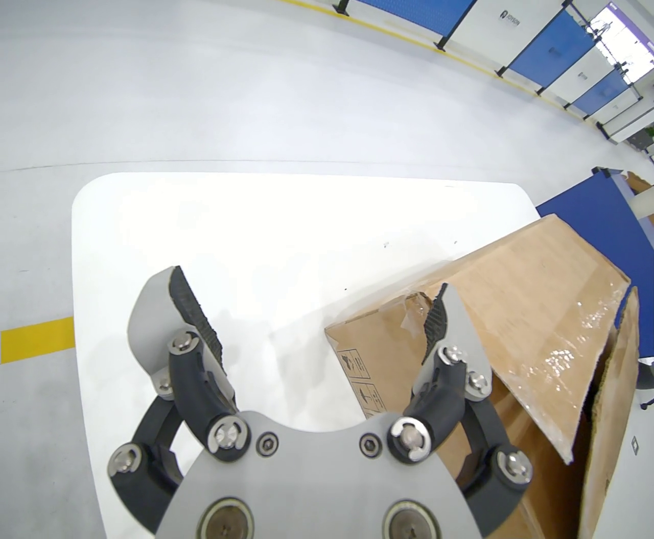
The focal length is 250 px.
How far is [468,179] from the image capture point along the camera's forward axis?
194.3 centimetres

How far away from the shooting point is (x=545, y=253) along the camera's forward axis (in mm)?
222

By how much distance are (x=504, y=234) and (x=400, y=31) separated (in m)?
3.306

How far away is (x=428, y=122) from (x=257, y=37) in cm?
146.2

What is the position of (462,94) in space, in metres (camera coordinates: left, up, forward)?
(-1.609, 1.998, 2.587)

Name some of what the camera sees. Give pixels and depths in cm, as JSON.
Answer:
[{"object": "box", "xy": [536, 315], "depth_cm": 17.8}]

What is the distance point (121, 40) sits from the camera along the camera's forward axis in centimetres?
114.9

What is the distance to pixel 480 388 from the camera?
7.7 cm

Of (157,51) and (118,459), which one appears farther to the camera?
(157,51)

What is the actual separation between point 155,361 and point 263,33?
2.297m

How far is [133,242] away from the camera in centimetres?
25.4

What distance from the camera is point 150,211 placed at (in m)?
0.272

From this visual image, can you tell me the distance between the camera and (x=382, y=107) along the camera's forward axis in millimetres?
1826

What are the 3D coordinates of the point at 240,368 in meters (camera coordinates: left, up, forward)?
(0.080, -0.098, 0.252)

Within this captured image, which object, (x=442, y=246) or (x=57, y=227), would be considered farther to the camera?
(x=57, y=227)

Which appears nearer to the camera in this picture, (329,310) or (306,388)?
(306,388)

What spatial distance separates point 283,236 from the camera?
1.076 feet

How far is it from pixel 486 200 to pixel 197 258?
25.30 inches
